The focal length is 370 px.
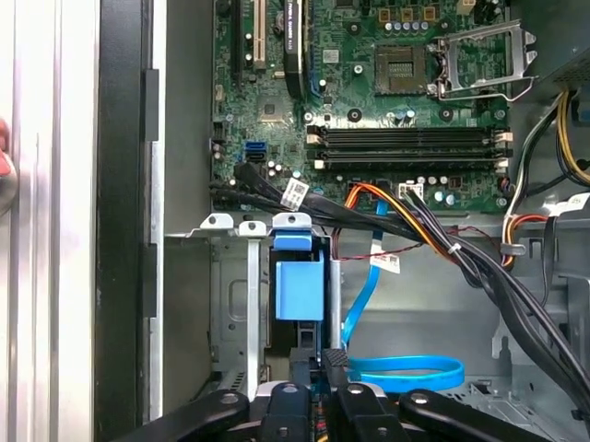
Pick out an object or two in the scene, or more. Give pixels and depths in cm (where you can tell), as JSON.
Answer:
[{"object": "metal cage", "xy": [230, 303], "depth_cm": 31.9}, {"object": "looped blue data cable", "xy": [406, 373]}]

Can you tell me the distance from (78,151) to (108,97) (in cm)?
22.3

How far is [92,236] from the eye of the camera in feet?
1.10

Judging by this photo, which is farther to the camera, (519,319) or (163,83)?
(519,319)

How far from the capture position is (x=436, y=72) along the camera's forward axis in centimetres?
30.0

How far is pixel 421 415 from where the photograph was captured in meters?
0.10

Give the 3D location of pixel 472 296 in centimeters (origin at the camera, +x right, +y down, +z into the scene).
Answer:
(15.4, 6.1, 31.1)

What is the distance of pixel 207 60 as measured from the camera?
297mm

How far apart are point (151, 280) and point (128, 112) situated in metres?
0.07

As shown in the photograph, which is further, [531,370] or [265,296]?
[531,370]

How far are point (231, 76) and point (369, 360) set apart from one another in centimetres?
24.7

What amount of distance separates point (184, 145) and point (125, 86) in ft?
0.26

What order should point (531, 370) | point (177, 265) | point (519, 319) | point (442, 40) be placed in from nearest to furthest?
point (519, 319)
point (177, 265)
point (531, 370)
point (442, 40)

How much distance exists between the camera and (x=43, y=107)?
0.34 meters

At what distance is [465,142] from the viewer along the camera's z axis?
0.29 metres

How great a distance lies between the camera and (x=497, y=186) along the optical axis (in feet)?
0.96

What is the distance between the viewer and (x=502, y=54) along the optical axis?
294 millimetres

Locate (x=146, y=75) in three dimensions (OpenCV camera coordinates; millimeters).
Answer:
(-63, -65, 156)
